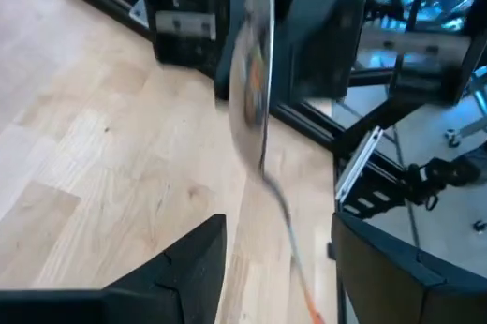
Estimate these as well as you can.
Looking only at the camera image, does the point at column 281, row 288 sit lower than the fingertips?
yes
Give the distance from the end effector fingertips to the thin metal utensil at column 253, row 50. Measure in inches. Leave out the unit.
2.5
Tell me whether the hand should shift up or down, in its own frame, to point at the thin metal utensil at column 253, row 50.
up
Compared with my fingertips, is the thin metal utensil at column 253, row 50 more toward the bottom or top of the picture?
top
